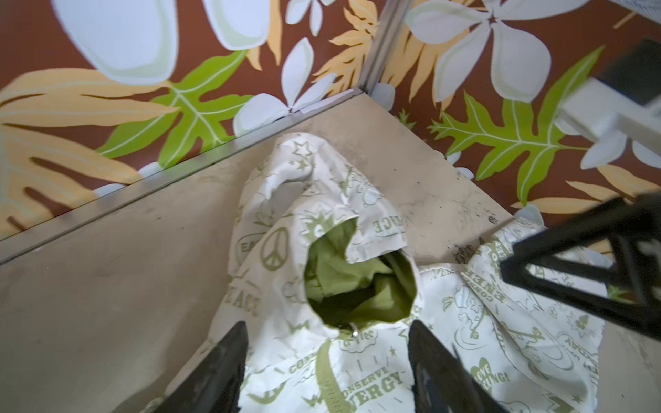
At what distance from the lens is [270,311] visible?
0.523 ft

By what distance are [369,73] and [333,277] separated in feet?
1.486

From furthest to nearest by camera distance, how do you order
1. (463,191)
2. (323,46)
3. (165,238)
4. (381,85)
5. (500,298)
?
(381,85)
(463,191)
(323,46)
(500,298)
(165,238)

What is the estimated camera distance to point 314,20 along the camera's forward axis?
32.8 cm

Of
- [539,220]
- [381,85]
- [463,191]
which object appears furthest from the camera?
[381,85]

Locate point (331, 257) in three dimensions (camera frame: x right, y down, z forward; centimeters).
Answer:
(0.2, 5.1, 23.5)

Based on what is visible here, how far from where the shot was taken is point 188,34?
22.6cm

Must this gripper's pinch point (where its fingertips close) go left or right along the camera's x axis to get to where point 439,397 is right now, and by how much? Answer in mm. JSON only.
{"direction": "right", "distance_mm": 35}

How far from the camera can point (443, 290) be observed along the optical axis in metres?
0.284

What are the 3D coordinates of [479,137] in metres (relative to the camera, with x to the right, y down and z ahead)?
(0.297, -0.122, 0.455)

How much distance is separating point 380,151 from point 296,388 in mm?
339

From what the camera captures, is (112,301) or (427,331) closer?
(427,331)

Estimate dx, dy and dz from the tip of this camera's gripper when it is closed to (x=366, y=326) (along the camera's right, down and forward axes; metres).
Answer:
(0.029, 0.039, 0.084)

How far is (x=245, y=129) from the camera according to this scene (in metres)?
0.369

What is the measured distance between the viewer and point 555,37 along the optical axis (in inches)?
12.86

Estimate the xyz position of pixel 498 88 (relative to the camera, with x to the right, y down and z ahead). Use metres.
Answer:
(0.294, -0.186, 0.399)

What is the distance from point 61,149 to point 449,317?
42.6 centimetres

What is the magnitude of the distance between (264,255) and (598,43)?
484 millimetres

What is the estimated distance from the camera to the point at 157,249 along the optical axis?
0.771 ft

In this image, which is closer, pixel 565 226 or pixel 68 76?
pixel 565 226

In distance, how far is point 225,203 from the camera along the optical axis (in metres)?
0.281

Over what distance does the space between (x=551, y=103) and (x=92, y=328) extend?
2.039ft

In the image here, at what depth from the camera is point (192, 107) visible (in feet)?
0.917

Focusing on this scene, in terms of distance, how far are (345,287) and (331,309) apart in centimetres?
2.4

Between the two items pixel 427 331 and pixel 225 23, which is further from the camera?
pixel 225 23

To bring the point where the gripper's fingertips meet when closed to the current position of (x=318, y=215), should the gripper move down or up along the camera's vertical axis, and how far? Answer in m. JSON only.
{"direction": "up", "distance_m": 0.041}

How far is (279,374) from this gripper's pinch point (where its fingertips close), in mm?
120
